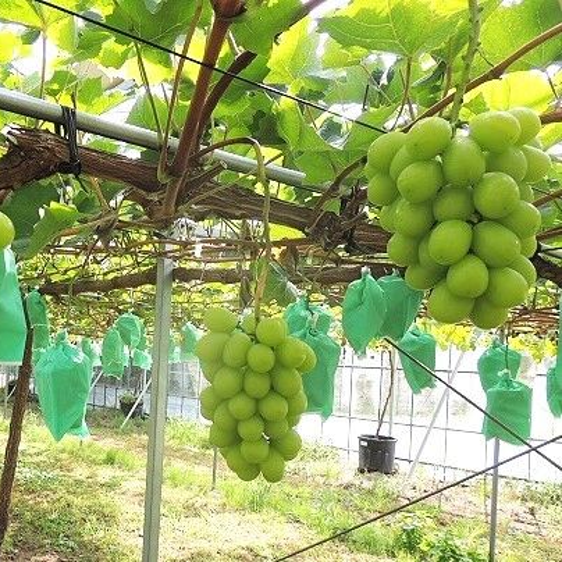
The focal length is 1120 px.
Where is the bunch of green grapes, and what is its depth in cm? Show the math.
Location: (462, 210)
Edge pixels: (445, 121), (476, 324)
Size in pixels = √((476 − 445)² + (324 − 121)²) = 205 px
Actual size ≈ 16.9 cm
Depth = focal length × actual size ÷ size in pixels = 1120 × 16.9 ÷ 205 = 92.3 cm
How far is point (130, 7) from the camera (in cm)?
118.1
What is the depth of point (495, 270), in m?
0.921
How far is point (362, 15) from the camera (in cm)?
116.6
